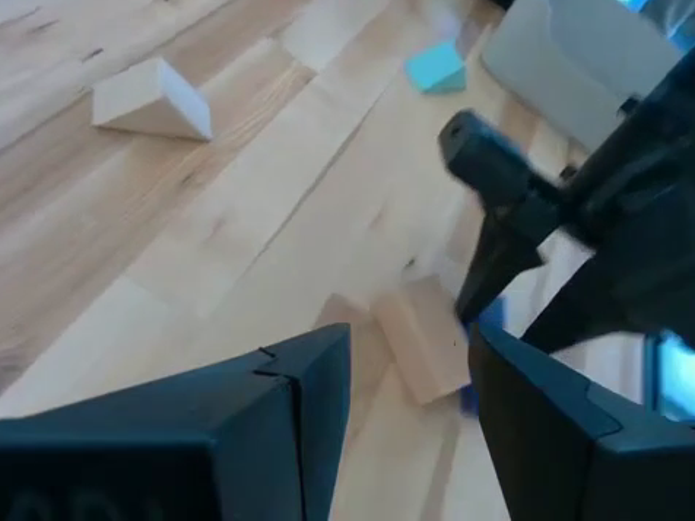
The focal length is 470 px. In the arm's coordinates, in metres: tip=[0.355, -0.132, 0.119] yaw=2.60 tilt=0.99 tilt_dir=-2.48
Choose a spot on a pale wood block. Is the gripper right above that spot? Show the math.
Pale wood block: at (146, 99)
Where the gripper would land: (253, 440)
Offset right in the picture ≈ -0.080 m
Offset up in the picture ≈ 0.148 m
Picture right, in the arm's axes = (cos(yaw), sin(yaw)) = (cos(2.60), sin(2.60)) = (-0.857, 0.516)
Picture up, in the arm's axes = (-sin(yaw), cos(yaw)) = (-0.516, -0.857)
Move = offset right · picture right + offset up · picture up = -0.080 · (-0.857, 0.516) + 0.148 · (-0.516, -0.857) = (-0.008, -0.168) m
New position = tip + move = (0.355, -0.132) + (-0.008, -0.168) = (0.347, -0.300) m
Distance to move = √((-0.008)² + (-0.168)²) = 0.168 m
Lined up (within 0.02 m)? 0.168 ≥ 0.02, so no
